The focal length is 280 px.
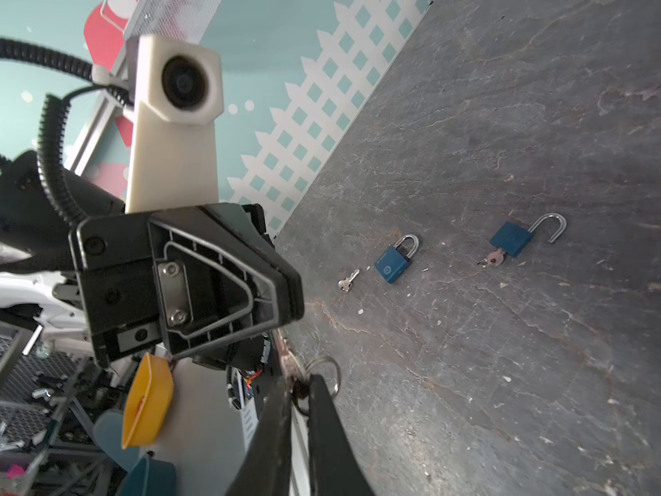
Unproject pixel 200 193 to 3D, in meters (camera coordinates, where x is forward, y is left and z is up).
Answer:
(0.145, 0.072, 0.029)

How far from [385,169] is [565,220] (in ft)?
0.85

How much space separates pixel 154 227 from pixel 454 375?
0.28m

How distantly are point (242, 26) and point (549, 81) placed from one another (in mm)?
525

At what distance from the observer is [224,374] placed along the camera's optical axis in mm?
568

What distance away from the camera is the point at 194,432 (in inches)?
21.92

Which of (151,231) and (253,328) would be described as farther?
(151,231)

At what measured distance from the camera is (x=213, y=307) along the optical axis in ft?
0.42

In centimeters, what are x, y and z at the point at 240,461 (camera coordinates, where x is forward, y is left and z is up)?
(42.6, 14.2, -30.8)

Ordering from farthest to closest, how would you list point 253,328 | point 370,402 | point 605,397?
point 370,402 → point 605,397 → point 253,328

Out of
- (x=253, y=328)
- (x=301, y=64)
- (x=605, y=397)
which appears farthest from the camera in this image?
(x=301, y=64)

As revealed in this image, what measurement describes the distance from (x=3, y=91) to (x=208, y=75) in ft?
2.06

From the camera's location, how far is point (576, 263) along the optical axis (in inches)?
9.83

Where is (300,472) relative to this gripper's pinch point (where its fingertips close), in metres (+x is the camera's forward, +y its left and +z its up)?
(0.254, 0.028, -0.211)

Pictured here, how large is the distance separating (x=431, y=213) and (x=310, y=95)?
17.11 inches

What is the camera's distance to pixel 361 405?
32.8cm

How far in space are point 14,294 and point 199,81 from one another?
1.101 ft

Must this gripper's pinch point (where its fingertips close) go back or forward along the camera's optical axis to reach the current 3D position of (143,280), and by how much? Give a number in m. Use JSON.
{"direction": "forward", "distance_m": 0.030}

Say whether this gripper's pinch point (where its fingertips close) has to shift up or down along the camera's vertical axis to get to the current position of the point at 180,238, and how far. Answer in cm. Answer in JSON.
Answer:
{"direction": "up", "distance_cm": 5.1}

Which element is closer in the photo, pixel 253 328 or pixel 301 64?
pixel 253 328

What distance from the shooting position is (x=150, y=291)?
12.7cm

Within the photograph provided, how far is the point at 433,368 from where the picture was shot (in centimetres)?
29.3

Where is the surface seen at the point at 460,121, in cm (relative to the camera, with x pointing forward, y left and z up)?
(40.0, -17.7, 16.5)

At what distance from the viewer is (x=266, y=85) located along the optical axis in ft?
1.94

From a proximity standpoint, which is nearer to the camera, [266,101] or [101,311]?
[101,311]

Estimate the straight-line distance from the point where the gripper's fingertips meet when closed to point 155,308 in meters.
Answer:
0.09

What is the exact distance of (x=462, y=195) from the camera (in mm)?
350
